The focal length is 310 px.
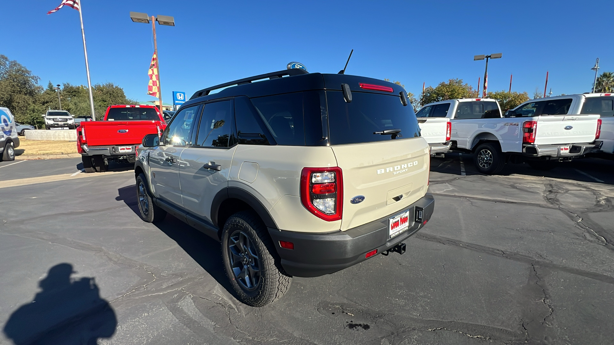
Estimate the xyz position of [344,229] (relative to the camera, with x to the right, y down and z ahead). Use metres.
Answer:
(0.28, 0.43, 2.31)

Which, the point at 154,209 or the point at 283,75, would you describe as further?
the point at 154,209

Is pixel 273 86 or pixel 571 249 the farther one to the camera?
pixel 571 249

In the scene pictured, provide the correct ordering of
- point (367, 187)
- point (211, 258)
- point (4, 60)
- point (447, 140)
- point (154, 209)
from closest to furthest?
point (367, 187), point (211, 258), point (154, 209), point (447, 140), point (4, 60)

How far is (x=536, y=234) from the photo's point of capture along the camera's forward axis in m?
4.20

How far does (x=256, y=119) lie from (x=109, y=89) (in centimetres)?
5522

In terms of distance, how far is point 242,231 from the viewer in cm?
263

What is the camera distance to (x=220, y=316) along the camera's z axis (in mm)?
2607

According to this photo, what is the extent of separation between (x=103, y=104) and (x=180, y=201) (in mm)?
49425

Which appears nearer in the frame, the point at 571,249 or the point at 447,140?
the point at 571,249

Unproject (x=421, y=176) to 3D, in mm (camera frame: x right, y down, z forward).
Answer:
(1155, 44, 3111)

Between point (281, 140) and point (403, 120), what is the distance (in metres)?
1.42

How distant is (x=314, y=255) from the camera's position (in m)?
2.23

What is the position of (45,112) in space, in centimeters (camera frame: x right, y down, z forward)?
(-3073, -709, 3631)

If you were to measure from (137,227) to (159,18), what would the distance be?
1476cm

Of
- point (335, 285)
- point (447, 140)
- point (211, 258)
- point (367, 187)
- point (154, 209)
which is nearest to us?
point (367, 187)

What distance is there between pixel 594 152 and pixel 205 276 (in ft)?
31.2

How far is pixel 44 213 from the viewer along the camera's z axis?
217 inches

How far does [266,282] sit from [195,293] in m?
0.88

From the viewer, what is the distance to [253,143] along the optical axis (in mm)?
2633

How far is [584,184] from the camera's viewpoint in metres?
7.03

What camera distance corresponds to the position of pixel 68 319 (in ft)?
8.41

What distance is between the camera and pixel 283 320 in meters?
2.55
